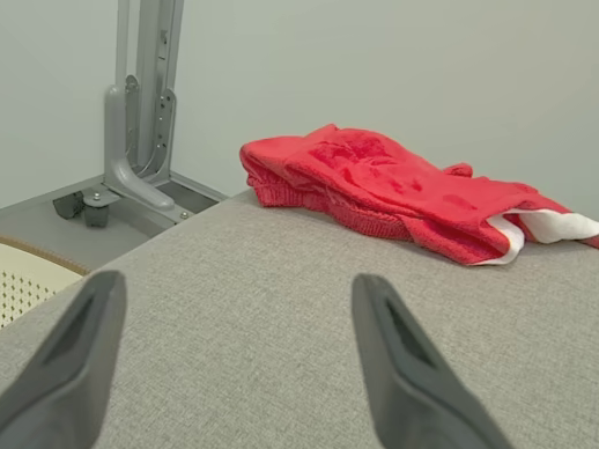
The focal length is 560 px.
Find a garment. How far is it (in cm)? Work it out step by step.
Location: (346, 173)
Opposite edges: (243, 146), (564, 240)
Apparent size = sqrt((564 - 243)**2 + (240 - 146)**2) = 334 px
Real size ~ 25.8 cm
Depth = focal length * real size / apparent size = 560 * 25.8 / 334 = 43.3 cm
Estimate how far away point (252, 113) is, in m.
0.989
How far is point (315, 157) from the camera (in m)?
0.426
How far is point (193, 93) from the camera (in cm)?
104.2
